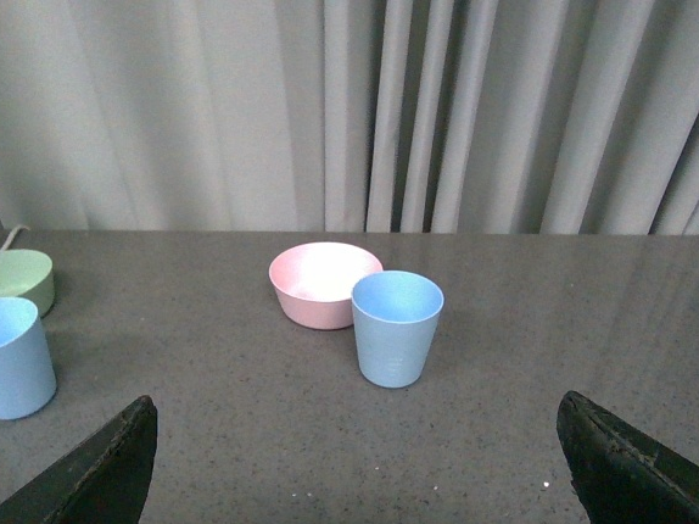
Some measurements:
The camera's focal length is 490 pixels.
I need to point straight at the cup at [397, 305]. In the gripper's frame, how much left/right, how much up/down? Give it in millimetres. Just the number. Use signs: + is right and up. 65, -156
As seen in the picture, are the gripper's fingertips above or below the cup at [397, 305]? below
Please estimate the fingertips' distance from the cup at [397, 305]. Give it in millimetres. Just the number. 347
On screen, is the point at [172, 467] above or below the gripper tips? below
